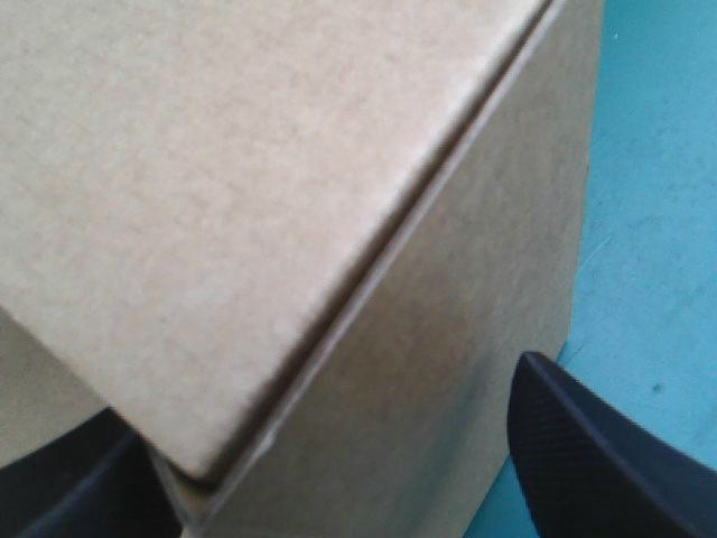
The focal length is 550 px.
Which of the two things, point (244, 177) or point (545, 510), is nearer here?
point (244, 177)

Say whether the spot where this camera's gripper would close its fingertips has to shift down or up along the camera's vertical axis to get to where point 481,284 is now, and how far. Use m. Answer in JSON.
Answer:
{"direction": "up", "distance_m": 0.024}

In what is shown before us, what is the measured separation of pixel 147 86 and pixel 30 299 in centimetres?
3.4

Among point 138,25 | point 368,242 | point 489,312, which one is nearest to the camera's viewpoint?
point 368,242

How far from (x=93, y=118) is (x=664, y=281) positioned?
0.776 ft

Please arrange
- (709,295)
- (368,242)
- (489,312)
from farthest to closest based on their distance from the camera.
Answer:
(709,295), (489,312), (368,242)

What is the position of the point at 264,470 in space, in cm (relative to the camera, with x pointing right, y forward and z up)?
(-1.1, 6.7, -2.7)

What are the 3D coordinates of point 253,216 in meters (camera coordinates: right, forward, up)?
(-0.013, 0.070, 0.003)

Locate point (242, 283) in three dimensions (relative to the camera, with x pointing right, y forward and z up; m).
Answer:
(-0.014, 0.067, -0.005)

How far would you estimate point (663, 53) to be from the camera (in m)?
0.286

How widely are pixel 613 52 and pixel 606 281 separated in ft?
0.426

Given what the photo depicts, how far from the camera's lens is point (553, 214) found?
5.06 inches

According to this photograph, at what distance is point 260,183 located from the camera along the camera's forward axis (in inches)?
2.85

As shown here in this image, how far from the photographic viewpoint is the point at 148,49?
0.087m

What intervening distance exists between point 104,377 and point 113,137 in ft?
0.115

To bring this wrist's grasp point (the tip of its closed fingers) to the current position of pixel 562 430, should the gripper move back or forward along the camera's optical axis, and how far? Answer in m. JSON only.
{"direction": "back", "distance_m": 0.028}

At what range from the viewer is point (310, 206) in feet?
0.228

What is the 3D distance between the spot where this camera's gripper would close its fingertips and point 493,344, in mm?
34

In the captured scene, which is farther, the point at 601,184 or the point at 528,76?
the point at 601,184

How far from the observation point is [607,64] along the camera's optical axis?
294mm

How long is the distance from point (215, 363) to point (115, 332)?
14mm

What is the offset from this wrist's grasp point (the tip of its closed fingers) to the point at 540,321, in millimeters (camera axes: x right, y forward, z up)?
(55, 48, 8)

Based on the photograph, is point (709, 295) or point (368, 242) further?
point (709, 295)

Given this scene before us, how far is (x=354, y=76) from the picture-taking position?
0.250 feet

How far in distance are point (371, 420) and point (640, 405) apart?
0.181 metres

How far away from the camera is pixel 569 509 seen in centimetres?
9.2

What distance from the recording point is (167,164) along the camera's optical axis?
77 millimetres
